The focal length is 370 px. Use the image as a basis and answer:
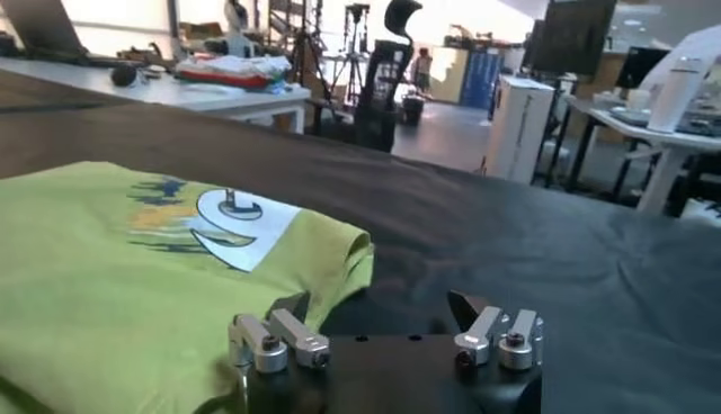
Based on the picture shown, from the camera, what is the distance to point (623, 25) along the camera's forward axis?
5.545 m

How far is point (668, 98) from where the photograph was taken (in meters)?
1.028

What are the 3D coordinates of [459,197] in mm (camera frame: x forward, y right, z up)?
(431, 112, 19)

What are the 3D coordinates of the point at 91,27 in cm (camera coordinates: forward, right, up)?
(306.3, -225.6, 154.8)

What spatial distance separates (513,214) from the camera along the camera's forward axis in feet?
1.315

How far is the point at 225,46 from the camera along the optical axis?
8.728ft

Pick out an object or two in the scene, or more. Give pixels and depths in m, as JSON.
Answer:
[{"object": "shirt", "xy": [124, 270], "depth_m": 0.207}]

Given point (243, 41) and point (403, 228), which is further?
point (243, 41)

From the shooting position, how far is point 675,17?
5487mm

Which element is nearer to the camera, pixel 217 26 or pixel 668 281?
pixel 668 281

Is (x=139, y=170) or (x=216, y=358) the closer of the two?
(x=216, y=358)

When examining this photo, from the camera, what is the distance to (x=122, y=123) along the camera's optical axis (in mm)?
597

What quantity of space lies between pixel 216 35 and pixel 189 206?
438.6 centimetres

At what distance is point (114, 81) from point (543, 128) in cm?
113.8

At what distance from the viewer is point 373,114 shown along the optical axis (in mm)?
1938

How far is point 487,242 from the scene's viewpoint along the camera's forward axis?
33.7 centimetres

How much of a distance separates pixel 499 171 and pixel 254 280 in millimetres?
1015

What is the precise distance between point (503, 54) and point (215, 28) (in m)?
4.462
